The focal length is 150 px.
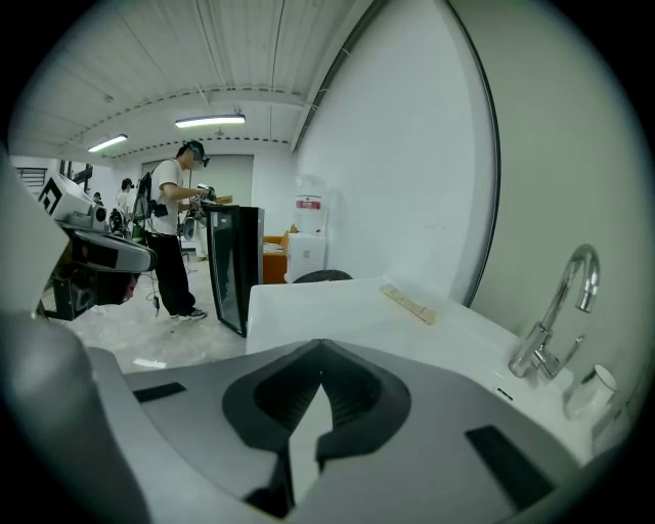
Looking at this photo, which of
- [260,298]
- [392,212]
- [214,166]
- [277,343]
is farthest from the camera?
[214,166]

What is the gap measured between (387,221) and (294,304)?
500 mm

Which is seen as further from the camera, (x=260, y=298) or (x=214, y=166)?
(x=214, y=166)

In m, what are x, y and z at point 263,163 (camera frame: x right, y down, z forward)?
(-1.417, -2.213, 3.009)

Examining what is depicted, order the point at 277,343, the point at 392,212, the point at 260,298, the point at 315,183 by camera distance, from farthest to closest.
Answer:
the point at 315,183, the point at 392,212, the point at 260,298, the point at 277,343

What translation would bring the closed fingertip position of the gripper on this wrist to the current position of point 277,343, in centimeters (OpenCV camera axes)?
(-8.2, 9.7, 15.1)

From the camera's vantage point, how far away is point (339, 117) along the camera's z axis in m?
1.019

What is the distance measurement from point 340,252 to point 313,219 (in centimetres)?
34.7

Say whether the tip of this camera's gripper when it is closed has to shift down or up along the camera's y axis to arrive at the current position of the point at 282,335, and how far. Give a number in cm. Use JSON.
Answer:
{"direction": "down", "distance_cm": 9.3}

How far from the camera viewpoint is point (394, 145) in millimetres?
531

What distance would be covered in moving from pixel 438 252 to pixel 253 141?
13.470 ft

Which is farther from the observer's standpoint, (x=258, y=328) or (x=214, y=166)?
(x=214, y=166)

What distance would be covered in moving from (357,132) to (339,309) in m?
1.020

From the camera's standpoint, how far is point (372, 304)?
0.428 m

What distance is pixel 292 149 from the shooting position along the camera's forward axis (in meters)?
3.004

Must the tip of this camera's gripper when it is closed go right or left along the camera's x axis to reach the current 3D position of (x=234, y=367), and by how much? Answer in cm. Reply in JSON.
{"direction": "left", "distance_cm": 4.1}

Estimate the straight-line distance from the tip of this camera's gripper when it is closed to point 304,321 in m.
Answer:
0.243

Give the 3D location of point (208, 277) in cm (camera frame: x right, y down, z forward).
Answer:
(-184.1, 25.9, 206.5)

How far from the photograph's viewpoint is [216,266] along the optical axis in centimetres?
106.1

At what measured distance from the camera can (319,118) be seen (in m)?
1.502

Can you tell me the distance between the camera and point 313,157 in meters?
1.728

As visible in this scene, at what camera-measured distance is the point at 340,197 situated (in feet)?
3.433

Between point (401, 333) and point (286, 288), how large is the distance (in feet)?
1.070

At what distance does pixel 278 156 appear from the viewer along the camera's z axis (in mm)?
3045

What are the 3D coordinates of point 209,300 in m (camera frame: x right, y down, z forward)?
(-1.409, 0.471, 1.574)

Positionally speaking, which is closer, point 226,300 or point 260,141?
point 226,300

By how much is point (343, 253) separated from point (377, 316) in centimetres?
67.7
